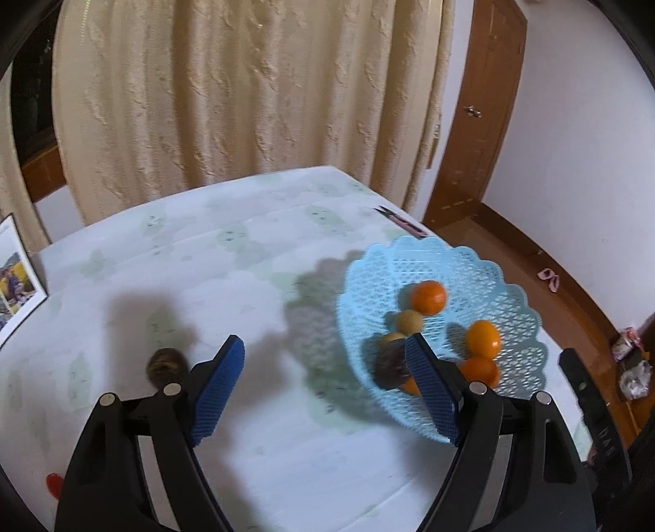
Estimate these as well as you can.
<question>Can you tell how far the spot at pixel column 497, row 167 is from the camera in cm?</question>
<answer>about 176.5 centimetres</answer>
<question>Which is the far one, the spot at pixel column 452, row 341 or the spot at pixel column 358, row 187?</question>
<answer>the spot at pixel column 358, row 187</answer>
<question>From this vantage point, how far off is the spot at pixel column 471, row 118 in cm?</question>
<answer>about 116.9 centimetres</answer>
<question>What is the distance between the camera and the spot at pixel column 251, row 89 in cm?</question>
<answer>about 46.6 centimetres</answer>
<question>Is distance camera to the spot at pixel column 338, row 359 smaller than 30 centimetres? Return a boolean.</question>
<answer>true</answer>
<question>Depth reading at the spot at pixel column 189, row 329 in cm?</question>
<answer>about 21.5 centimetres</answer>
